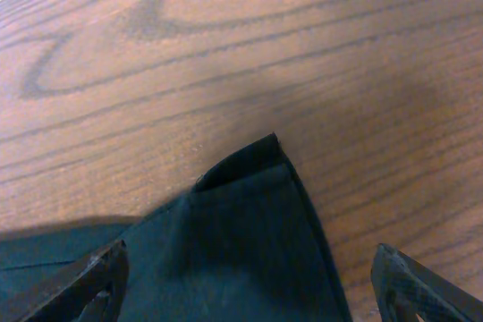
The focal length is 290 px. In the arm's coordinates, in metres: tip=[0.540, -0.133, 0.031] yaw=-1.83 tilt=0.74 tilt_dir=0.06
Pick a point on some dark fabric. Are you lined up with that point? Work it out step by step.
Dark fabric: at (230, 258)
Going straight down, the gripper lands at: (272, 259)
Gap right in the image ~ -0.020 m
Gap up in the image ~ 0.000 m
Image right, in the arm's axes = (cos(yaw), sin(yaw)) = (cos(-1.83), sin(-1.83)) = (-0.256, -0.967)
Image up, in the arm's axes = (-sin(yaw), cos(yaw)) = (0.967, -0.256)
Move = gap right * image right + gap up * image up = -0.020 * (-0.256, -0.967) + 0.000 * (0.967, -0.256) = (0.005, 0.019) m
Target = tip + move = (0.540, -0.133) + (0.005, 0.019) = (0.545, -0.114) m
Length of the move = sqrt(0.005**2 + 0.019**2) = 0.01965 m
Lined up (within 0.02 m)? 0.01965 < 0.02, so yes
